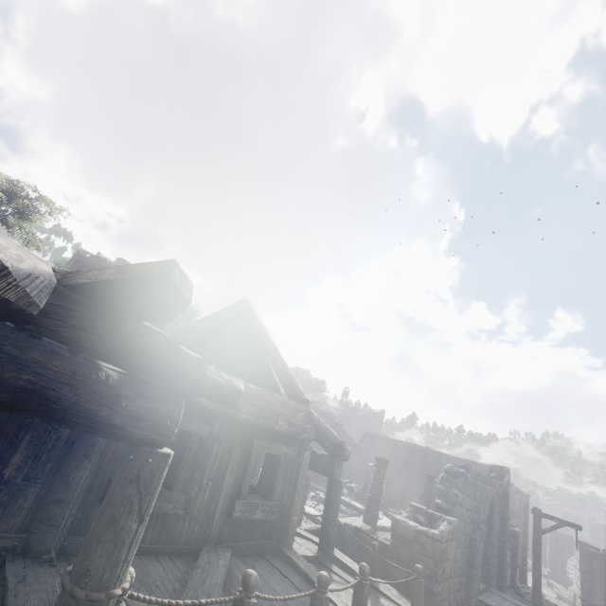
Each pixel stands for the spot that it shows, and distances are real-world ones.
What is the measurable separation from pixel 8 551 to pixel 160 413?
2838 mm

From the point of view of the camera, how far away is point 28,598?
308 cm

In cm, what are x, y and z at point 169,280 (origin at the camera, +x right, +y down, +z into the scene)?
(-87, -15, 198)

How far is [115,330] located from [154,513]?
12.8 ft

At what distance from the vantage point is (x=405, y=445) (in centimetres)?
3697

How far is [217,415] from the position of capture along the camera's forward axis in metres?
5.80

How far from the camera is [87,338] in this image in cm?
242

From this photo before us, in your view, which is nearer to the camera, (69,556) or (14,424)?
(14,424)

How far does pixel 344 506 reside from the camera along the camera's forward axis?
23.0 m

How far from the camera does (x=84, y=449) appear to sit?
4.13 metres

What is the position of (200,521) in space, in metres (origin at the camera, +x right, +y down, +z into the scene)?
(-1.82, 3.87, 5.37)

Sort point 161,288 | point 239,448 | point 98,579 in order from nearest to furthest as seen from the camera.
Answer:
1. point 161,288
2. point 98,579
3. point 239,448

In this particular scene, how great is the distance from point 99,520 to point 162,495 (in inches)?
107

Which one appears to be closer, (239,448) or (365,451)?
(239,448)

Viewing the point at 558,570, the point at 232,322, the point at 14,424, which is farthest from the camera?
the point at 558,570

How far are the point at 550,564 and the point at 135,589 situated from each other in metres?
67.2

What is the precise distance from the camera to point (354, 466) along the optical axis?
39.2 m

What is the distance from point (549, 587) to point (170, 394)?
63.6 m

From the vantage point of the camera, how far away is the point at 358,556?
30.3ft

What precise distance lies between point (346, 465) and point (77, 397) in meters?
43.5

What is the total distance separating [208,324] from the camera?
29.9ft

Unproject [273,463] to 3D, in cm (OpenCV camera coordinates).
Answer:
(-68, 365, 690)

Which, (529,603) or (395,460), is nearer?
(529,603)
